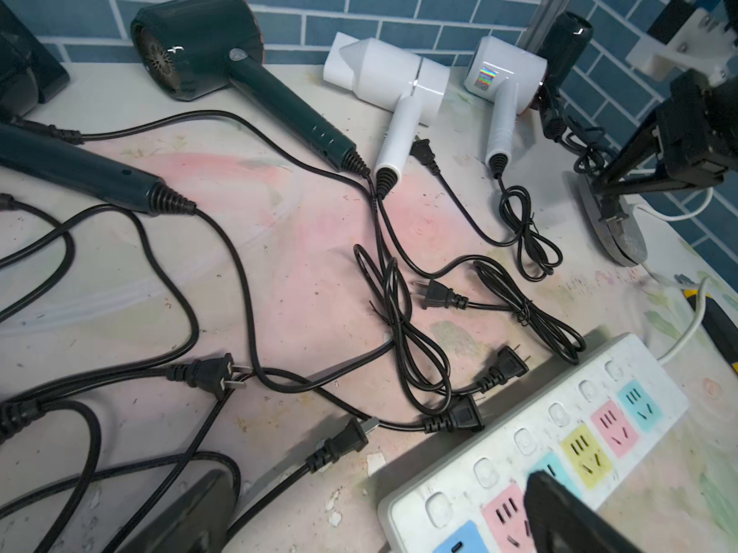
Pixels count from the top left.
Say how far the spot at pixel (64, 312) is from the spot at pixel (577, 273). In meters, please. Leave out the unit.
0.486
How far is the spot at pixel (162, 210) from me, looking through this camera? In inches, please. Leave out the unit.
10.5
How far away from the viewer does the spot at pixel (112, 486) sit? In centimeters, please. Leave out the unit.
17.8
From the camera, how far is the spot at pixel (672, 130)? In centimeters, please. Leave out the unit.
23.1
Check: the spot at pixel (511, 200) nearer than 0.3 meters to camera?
no
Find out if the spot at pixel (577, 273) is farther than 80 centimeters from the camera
no
